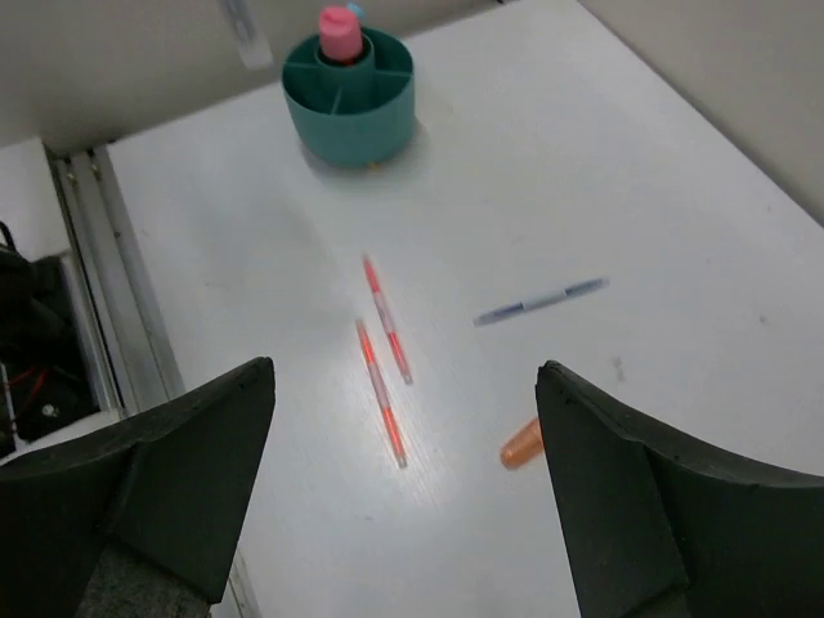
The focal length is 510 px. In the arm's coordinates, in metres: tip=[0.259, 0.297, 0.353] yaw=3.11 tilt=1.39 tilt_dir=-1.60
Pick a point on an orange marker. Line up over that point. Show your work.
Orange marker: at (370, 359)
Where the gripper would land: (423, 517)
Offset right in the image ≈ -0.053 m
Offset up in the image ≈ 0.144 m
Image right, in the arm's axes = (cos(yaw), sin(yaw)) = (cos(3.11), sin(3.11)) = (-1.000, 0.032)
Image up, in the arm's axes = (-sin(yaw), cos(yaw)) = (-0.032, -1.000)
Move = offset right · image right + offset up · image up = -0.053 · (-1.000, 0.032) + 0.144 · (-0.032, -1.000) = (0.048, -0.146) m
New position = tip + move = (0.259, 0.297) + (0.048, -0.146) = (0.307, 0.151) m
Length of the move = √(0.048² + (-0.146)²) = 0.154 m
Lined up before moving (within 0.02 m)? 0.154 ≥ 0.02, so no
